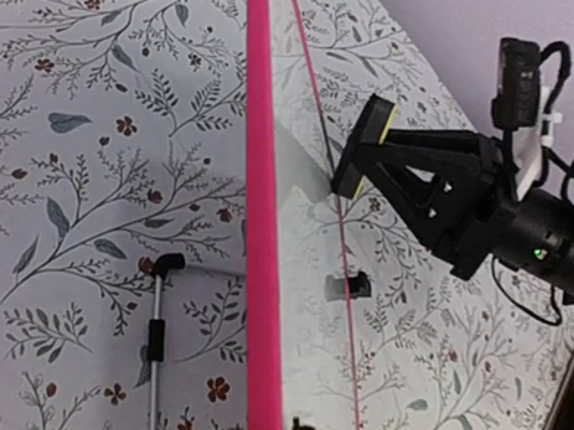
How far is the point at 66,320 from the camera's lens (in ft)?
0.90

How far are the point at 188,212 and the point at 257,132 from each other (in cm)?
25.3

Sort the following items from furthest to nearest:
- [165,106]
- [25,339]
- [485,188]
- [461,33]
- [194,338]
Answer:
[461,33]
[165,106]
[194,338]
[485,188]
[25,339]

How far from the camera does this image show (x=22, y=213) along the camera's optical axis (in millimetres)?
284

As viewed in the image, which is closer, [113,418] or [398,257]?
[113,418]

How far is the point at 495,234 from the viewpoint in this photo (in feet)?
0.93

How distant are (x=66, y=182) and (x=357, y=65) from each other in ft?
1.25

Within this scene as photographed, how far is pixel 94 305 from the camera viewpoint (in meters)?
0.29

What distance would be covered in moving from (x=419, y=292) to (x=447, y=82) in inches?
16.13

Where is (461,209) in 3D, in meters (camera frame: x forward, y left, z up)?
(0.297, -0.108, 0.003)

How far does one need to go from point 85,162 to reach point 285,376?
0.916 ft

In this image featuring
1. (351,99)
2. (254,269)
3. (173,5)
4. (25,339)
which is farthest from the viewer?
(351,99)

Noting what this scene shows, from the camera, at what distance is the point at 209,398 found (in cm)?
30.2

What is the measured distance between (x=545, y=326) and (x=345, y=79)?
39.1 centimetres

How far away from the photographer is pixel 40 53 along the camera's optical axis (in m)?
0.34

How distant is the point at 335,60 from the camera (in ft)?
1.80

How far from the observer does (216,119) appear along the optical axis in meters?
0.41

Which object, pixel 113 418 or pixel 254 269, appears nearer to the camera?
pixel 254 269

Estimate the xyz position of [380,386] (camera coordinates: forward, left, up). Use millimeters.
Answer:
(383, -76, -138)

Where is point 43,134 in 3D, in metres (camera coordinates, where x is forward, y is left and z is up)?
(0.314, 0.168, 0.055)

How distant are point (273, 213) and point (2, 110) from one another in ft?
0.94

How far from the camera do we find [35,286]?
271mm

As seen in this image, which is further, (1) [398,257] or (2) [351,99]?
(2) [351,99]
